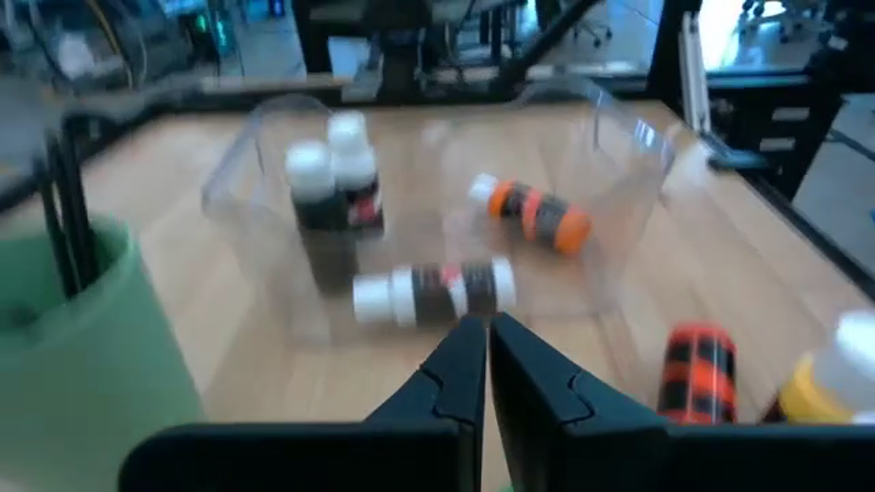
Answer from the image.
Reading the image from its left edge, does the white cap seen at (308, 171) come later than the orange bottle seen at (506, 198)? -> no
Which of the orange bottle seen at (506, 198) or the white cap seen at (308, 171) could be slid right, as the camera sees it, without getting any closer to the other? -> the orange bottle
